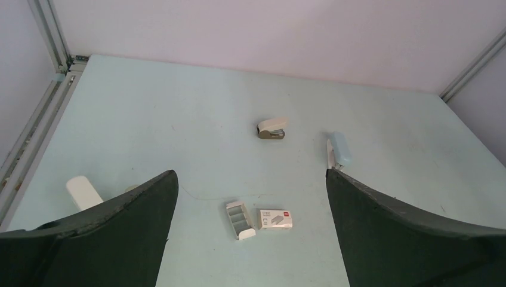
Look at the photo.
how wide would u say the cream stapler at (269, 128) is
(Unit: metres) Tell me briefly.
Around 0.058 m, I'd say.
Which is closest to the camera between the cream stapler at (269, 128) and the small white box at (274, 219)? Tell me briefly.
The small white box.
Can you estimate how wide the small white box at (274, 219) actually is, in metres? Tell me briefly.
Close to 0.031 m.
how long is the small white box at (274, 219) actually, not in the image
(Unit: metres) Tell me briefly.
Roughly 0.056 m at its longest.
